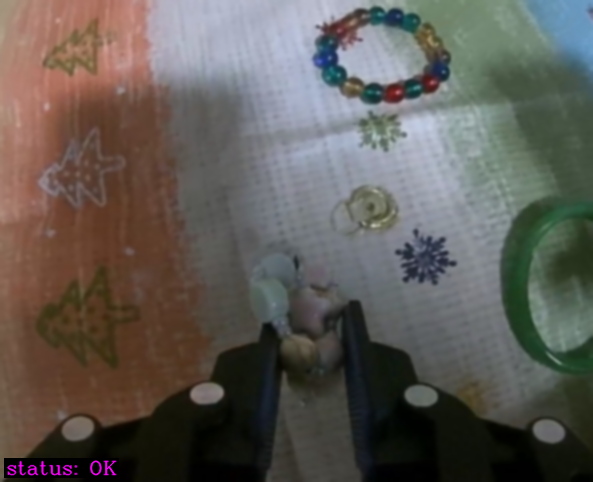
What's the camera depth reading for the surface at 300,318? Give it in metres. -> 0.110m.
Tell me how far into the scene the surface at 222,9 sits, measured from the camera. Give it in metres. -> 0.189m.
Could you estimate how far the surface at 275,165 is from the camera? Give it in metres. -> 0.167m.
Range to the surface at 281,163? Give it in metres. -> 0.167m.
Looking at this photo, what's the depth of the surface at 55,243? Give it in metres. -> 0.154m.
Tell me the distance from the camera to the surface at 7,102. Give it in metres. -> 0.172m.
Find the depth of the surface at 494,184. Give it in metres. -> 0.168m.
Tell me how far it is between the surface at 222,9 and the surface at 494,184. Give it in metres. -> 0.158m.
